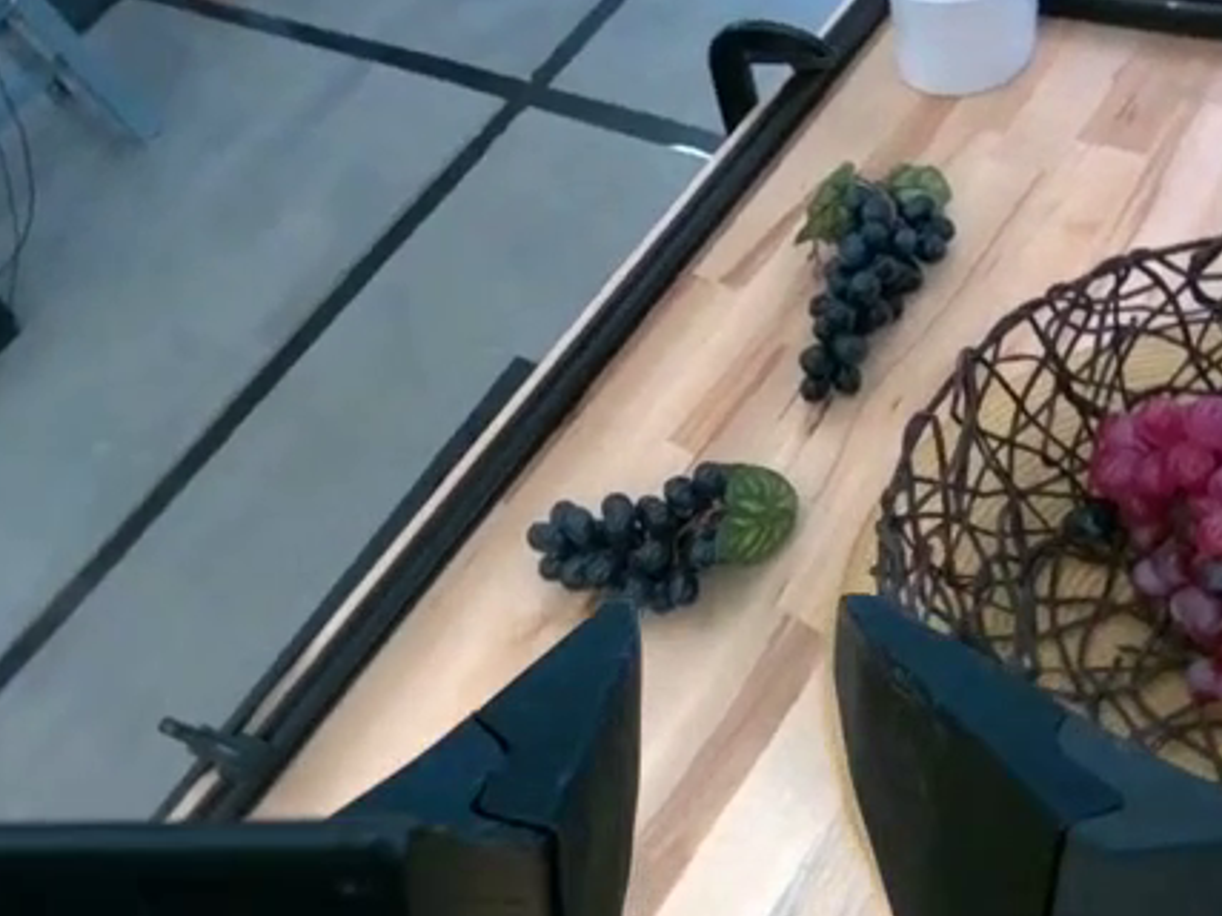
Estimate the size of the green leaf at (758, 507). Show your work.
Real size ≈ 5.0 cm
Opposite edges: (758, 468), (758, 562)
Size in pixels = 562 - 468 = 94 px
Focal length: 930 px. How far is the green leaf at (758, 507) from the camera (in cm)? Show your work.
Distance = focal length × real size / size in pixels = 930 × 5.0 / 94 = 49.5 cm
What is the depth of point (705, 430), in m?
0.56
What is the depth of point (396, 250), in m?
2.14
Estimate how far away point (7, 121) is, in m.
2.84
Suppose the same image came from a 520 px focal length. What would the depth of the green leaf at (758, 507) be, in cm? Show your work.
Distance = focal length × real size / size in pixels = 520 × 5.0 / 94 = 27.7 cm
